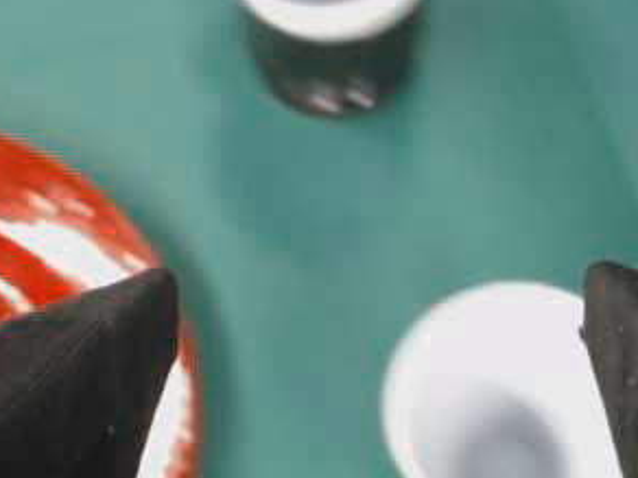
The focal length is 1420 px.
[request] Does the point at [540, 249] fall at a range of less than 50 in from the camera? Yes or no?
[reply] Yes.
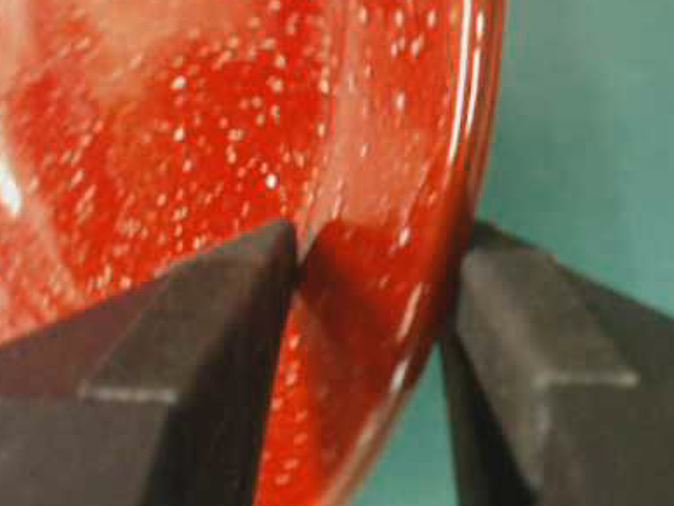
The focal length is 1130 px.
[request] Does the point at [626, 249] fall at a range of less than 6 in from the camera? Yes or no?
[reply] No.
